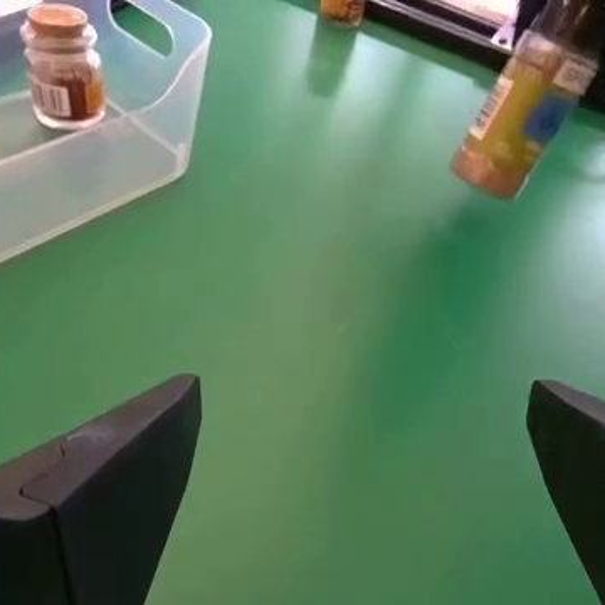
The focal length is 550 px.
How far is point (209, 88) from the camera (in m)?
0.390
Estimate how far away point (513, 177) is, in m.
0.304
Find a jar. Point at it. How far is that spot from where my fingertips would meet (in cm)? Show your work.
Where the fingertips would meet: pixel (356, 404), depth ≈ 11.0 cm
Jar: pixel (59, 36), depth ≈ 28.7 cm
Forward = object depth - fingertip depth = 28.7 - 11.0 = 17.7 cm
Right of the fingertips ≈ -14.1 cm
Down from the fingertips ≈ -16.4 cm
Total distance = √(forward² + right² + down²) = √(17.7² + (-14.1)² + (-16.4)²) = 27.9 cm
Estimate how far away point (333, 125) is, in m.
0.390
